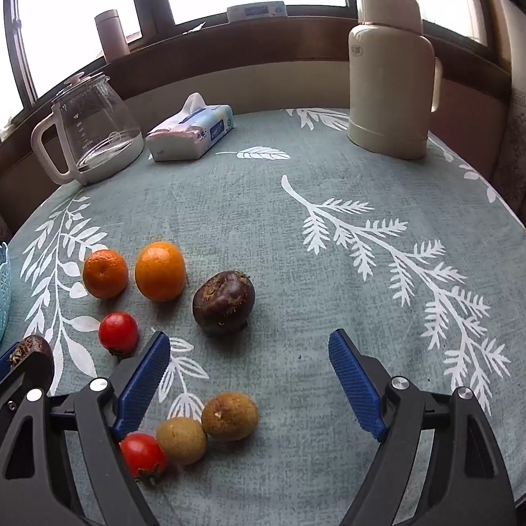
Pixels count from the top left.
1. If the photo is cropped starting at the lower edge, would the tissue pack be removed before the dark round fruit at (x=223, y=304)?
No
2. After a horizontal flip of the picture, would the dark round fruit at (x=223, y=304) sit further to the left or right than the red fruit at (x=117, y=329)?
Left
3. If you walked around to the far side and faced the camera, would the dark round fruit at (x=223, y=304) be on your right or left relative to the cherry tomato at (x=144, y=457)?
Left
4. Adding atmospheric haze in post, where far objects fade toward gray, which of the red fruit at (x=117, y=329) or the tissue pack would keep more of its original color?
The red fruit
